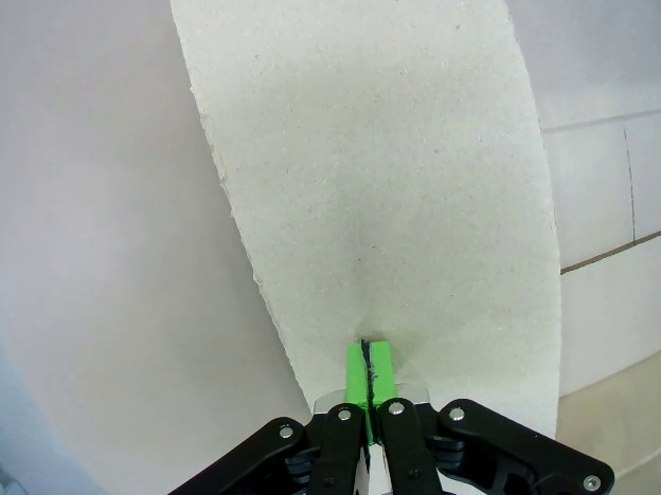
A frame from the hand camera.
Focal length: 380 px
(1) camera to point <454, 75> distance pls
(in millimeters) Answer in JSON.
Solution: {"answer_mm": 111}
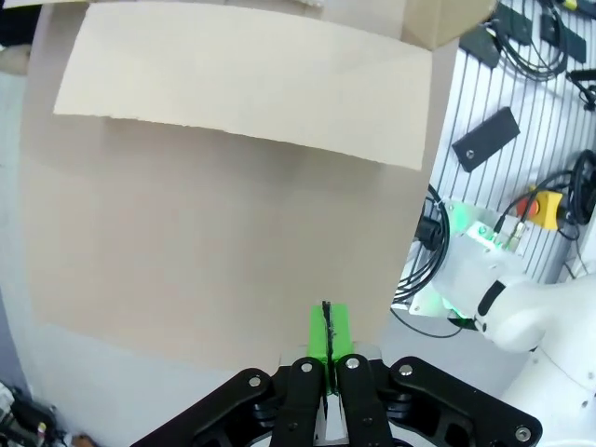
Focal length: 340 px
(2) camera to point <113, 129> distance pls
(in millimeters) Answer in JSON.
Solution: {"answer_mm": 348}
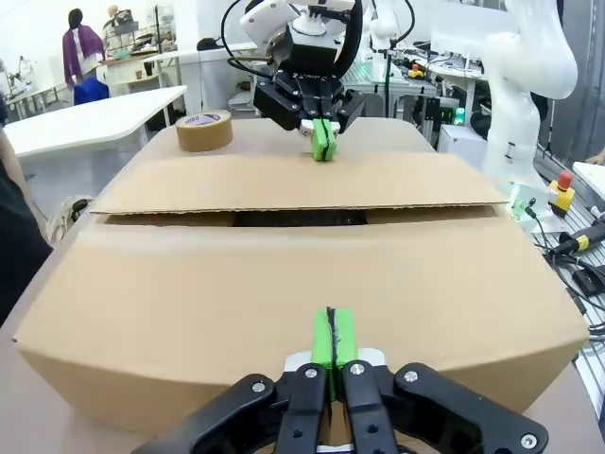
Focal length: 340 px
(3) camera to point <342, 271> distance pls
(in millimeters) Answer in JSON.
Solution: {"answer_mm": 193}
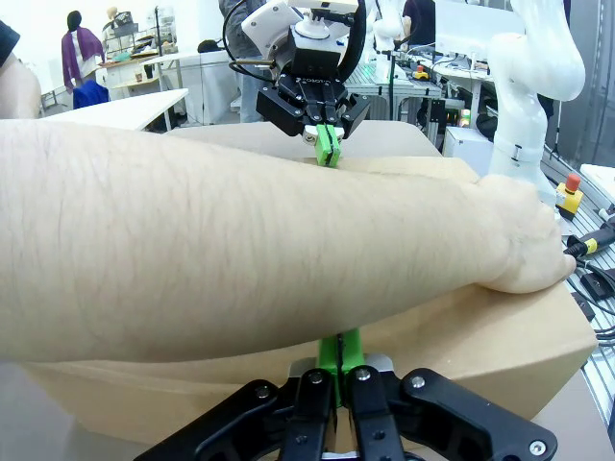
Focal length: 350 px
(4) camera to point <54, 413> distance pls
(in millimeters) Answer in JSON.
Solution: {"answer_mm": 205}
